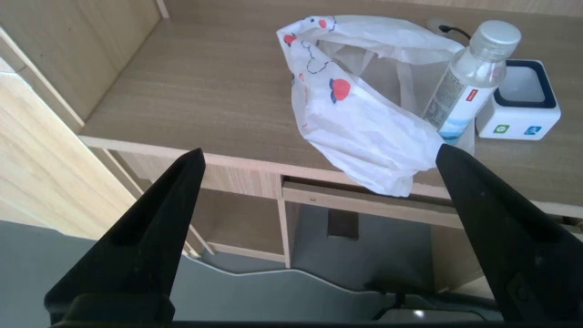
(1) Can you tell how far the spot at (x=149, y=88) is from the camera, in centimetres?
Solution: Around 52.2cm
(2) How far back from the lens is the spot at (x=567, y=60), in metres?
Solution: Around 0.586m
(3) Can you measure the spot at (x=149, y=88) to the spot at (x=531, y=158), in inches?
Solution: Around 25.2in
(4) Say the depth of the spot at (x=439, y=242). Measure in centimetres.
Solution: Around 102.5cm
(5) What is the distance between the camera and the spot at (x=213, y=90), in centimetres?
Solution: Around 51.9cm
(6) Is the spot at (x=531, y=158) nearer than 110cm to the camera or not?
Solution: Yes
